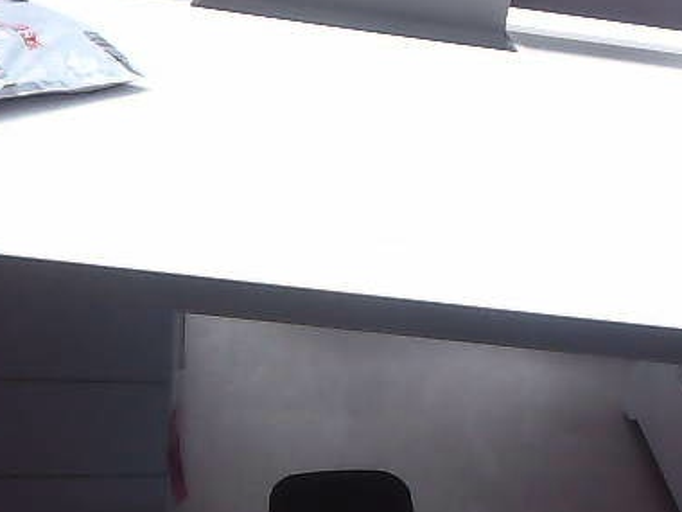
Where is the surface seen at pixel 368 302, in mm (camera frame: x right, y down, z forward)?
(16, 27, 465)

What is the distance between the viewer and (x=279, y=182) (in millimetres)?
582

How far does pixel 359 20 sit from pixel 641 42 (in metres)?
0.404

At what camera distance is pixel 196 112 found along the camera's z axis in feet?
2.242

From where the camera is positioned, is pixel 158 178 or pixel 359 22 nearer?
pixel 158 178

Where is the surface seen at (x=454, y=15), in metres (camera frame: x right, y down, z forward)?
(0.147, -0.308, 1.060)

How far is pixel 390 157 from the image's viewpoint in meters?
0.652

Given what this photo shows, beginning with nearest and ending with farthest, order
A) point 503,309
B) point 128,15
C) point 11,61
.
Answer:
point 503,309 → point 11,61 → point 128,15

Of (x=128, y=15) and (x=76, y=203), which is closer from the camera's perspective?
(x=76, y=203)

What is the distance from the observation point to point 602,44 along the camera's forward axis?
1118 mm

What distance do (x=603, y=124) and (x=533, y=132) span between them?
92 millimetres

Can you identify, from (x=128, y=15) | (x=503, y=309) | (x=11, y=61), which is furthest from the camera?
(x=128, y=15)

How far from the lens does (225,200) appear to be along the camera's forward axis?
1.794ft

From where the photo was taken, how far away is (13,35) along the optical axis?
0.681 m

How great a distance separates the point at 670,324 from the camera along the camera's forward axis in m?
0.475

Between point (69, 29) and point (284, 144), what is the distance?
0.760 ft

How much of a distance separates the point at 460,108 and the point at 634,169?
0.579 ft

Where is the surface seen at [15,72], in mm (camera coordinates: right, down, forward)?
(-247, -138, 636)

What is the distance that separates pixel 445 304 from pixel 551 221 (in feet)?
0.505

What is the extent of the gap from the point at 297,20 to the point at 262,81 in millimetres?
258

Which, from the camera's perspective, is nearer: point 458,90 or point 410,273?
point 410,273

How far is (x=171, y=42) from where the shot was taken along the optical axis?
33.81 inches

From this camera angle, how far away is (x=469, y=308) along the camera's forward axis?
1.541ft
